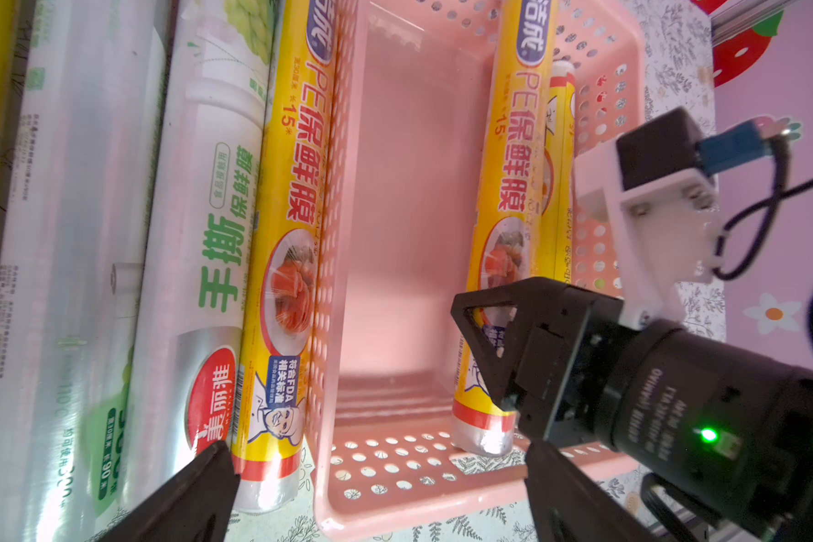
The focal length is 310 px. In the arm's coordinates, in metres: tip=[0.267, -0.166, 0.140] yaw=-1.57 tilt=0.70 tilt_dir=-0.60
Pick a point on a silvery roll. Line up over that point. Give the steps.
Silvery roll: at (75, 231)
Where the gripper would land: (341, 403)
Gap right in the picture ≈ -0.108 m
Gap up in the picture ≈ 0.073 m
Picture right, in the arm's axes = (cos(yaw), sin(yaw)) = (cos(-1.57), sin(-1.57)) = (0.001, -1.000)
Picture up, in the arm's axes = (-sin(yaw), cos(yaw)) = (1.000, 0.001)
Move = gap right * picture right + gap up * picture up = -0.108 * (0.001, -1.000) + 0.073 * (1.000, 0.001) = (0.073, 0.108) m
Goal = tip + move = (0.267, -0.166) + (0.073, 0.108) = (0.340, -0.058) m
Distance to move = sqrt(0.073^2 + 0.108^2) = 0.130 m
Lined up before moving (within 0.02 m)? 0.130 >= 0.02, so no
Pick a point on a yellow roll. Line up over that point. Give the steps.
Yellow roll: at (288, 206)
Where the gripper would land: (341, 403)
Gap right in the picture ≈ -0.019 m
Gap up in the picture ≈ 0.094 m
Picture right, in the arm's axes = (cos(yaw), sin(yaw)) = (cos(-1.57), sin(-1.57)) = (0.001, -1.000)
Picture up, in the arm's axes = (-sin(yaw), cos(yaw)) = (1.000, 0.001)
Move = gap right * picture right + gap up * picture up = -0.019 * (0.001, -1.000) + 0.094 * (1.000, 0.001) = (0.094, 0.019) m
Goal = tip + move = (0.267, -0.166) + (0.094, 0.019) = (0.361, -0.147) m
Distance to move = sqrt(0.094^2 + 0.019^2) = 0.096 m
Lined up before moving (within 0.02 m)? 0.096 >= 0.02, so no
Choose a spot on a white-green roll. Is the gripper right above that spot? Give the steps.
White-green roll: at (208, 231)
Where the gripper would land: (341, 403)
Gap right in the picture ≈ -0.057 m
Gap up in the picture ≈ 0.076 m
Picture right, in the arm's axes = (cos(yaw), sin(yaw)) = (cos(-1.57), sin(-1.57)) = (0.001, -1.000)
Picture up, in the arm's axes = (-sin(yaw), cos(yaw)) = (1.000, 0.001)
Move = gap right * picture right + gap up * picture up = -0.057 * (0.001, -1.000) + 0.076 * (1.000, 0.001) = (0.076, 0.057) m
Goal = tip + move = (0.267, -0.166) + (0.076, 0.057) = (0.343, -0.109) m
Distance to move = sqrt(0.076^2 + 0.057^2) = 0.095 m
Lined up (within 0.02 m)? 0.095 >= 0.02, so no
